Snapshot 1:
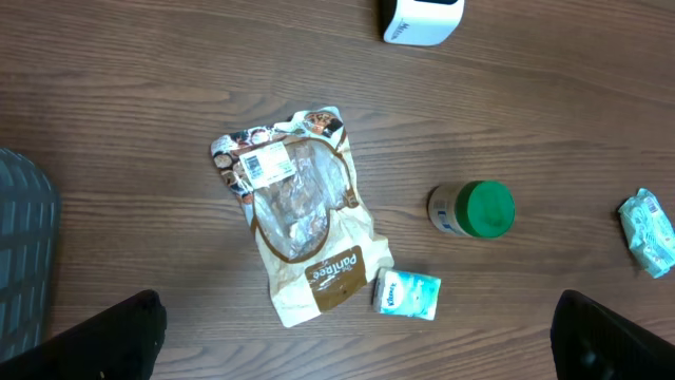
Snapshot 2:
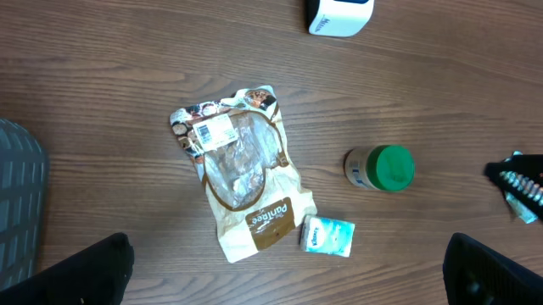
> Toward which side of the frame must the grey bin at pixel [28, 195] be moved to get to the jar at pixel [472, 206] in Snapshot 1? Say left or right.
Right
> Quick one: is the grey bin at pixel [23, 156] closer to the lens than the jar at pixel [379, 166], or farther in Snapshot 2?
Closer
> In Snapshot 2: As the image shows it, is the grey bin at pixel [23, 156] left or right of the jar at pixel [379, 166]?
Left
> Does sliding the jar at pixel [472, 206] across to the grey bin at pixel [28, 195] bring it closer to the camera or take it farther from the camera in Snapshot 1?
Closer
